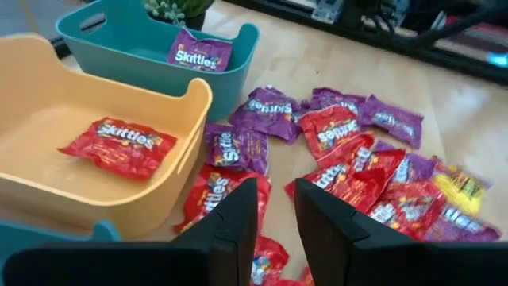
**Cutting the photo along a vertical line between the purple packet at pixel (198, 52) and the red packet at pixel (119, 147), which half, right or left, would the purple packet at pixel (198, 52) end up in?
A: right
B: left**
A

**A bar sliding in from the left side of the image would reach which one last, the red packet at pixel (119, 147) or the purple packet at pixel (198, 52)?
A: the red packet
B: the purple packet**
B

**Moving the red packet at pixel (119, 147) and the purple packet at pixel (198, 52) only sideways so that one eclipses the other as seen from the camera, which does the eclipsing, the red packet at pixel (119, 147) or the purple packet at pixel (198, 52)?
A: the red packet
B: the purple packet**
A

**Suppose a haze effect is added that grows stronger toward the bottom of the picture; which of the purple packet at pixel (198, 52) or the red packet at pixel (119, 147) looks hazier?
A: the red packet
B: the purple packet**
A

